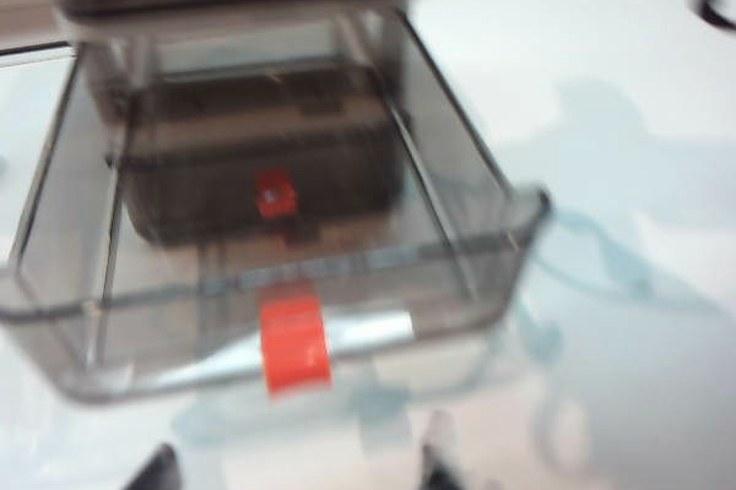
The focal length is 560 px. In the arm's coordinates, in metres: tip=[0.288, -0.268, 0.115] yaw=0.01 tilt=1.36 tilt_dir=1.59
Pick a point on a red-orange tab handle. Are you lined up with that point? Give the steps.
Red-orange tab handle: pixel (295, 342)
Where the gripper would land if it went straight down: below the picture
Error right in the picture ≈ -0.005 m
Error up in the picture ≈ 0.034 m
Picture right, in the arm's axes = (cos(yaw), sin(yaw)) = (cos(0.01), sin(0.01)) = (1.000, 0.010)
Picture up, in the arm's axes = (-sin(yaw), cos(yaw)) = (-0.010, 1.000)
Move = error right × picture right + error up × picture up = -0.005 × (1.000, 0.010) + 0.034 × (-0.010, 1.000) = (-0.005, 0.034) m
Goal = tip + move = (0.288, -0.268) + (-0.005, 0.034) = (0.283, -0.234) m
Length of the move = √((-0.005)² + 0.034²) = 0.034 m
Lined up (within 0.02 m)? 0.034 ≥ 0.02, so no
